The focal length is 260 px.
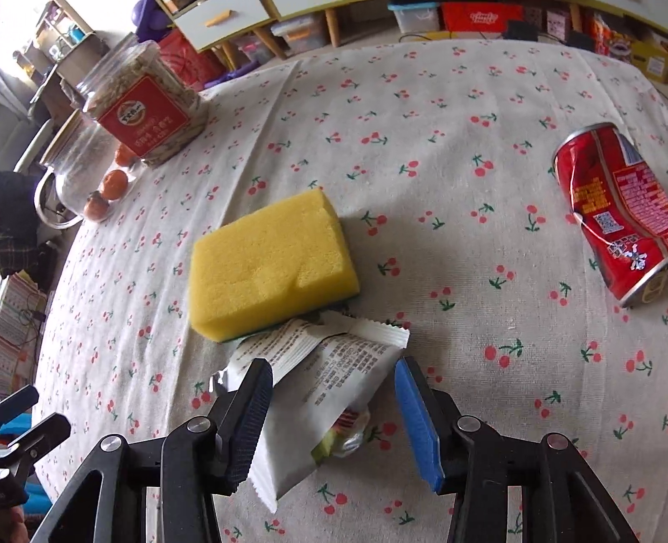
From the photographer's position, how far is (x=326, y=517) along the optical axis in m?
0.117

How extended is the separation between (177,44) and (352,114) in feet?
4.123

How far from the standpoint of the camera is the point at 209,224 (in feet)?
0.698

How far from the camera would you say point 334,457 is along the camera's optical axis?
0.130m

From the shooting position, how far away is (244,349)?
5.82 inches

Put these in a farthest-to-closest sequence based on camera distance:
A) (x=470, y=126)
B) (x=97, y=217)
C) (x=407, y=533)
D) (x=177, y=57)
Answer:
1. (x=177, y=57)
2. (x=97, y=217)
3. (x=470, y=126)
4. (x=407, y=533)

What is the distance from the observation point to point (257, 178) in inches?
8.57

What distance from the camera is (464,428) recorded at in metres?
0.072

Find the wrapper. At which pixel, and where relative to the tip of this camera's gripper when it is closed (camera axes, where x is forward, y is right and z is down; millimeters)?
(317, 376), offset (-3, -8, 4)

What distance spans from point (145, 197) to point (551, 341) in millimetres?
365

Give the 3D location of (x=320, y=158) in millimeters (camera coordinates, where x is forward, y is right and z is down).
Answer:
(206, -10, -87)

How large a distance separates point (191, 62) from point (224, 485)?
1457mm

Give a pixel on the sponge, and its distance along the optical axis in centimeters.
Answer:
[272,263], 14.3 centimeters

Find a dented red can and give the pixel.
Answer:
(612, 209)

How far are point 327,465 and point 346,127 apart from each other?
22.0 cm

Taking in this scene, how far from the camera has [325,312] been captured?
0.150 m

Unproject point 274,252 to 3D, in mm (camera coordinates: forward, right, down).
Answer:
(146, -29, -14)

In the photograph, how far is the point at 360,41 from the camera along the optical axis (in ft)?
2.840

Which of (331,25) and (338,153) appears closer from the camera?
(338,153)

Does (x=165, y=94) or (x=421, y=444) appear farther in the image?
(x=165, y=94)
